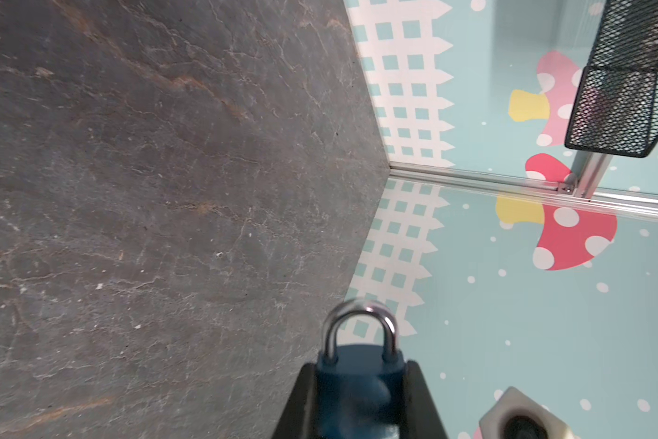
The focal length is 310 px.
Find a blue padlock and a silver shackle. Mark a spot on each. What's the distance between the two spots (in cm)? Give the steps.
Blue padlock: pixel (359, 370), depth ≈ 8.6 cm
Silver shackle: pixel (353, 308), depth ≈ 9.5 cm
Offset across the image ≈ 1.3 cm
Depth offset = 9.5 − 8.6 = 0.9 cm
Distance = √(offset across the image² + depth offset²) = √(1.3² + 0.9²) = 1.6 cm
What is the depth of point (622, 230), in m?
0.640
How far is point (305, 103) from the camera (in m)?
0.445
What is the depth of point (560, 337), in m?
0.576
